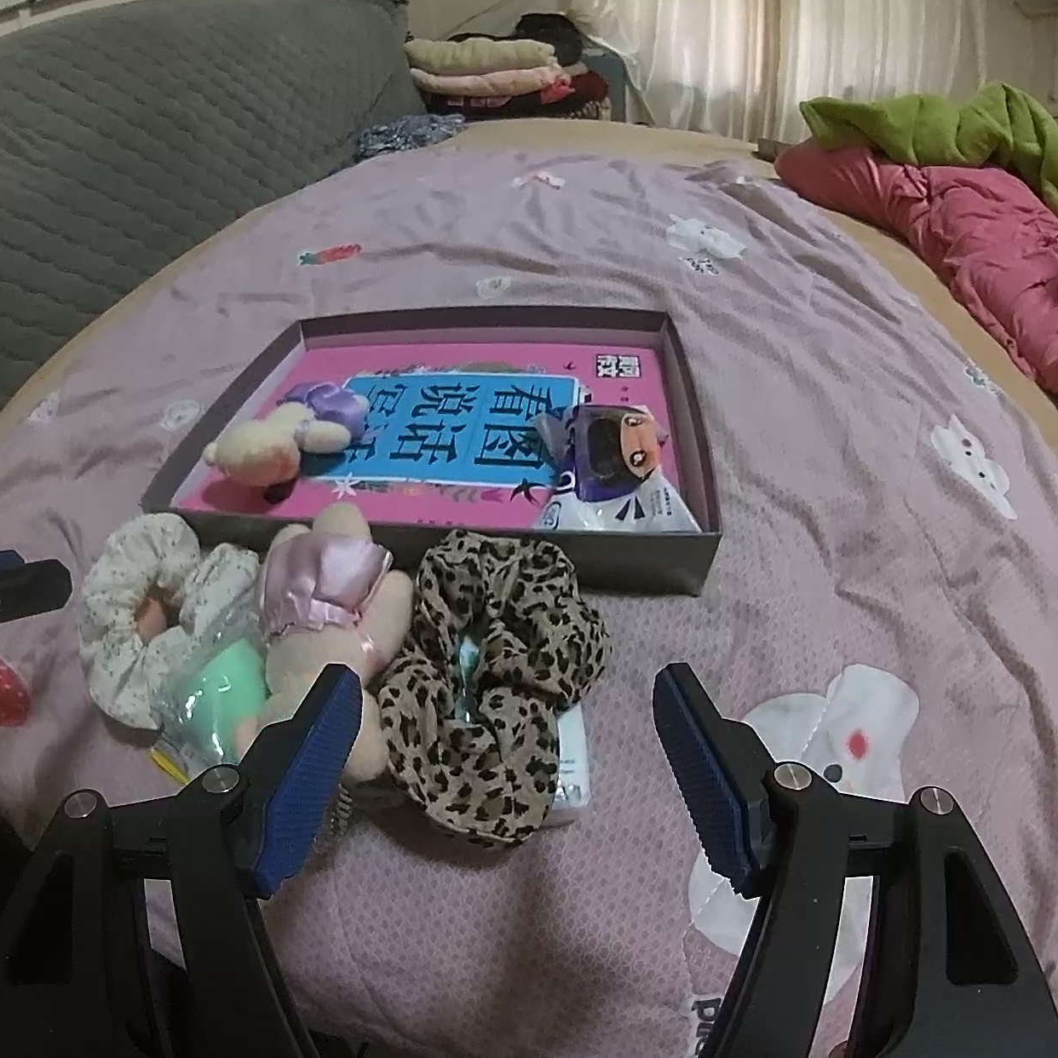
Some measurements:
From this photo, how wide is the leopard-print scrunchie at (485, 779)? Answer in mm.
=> 59 millimetres
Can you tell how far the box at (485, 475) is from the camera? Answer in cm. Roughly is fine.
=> 29 centimetres
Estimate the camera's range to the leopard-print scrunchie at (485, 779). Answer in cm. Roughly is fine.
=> 15 centimetres
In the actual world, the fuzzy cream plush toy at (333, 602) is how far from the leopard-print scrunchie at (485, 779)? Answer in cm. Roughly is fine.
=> 8 centimetres
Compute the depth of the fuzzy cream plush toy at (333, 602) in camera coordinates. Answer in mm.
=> 171 millimetres
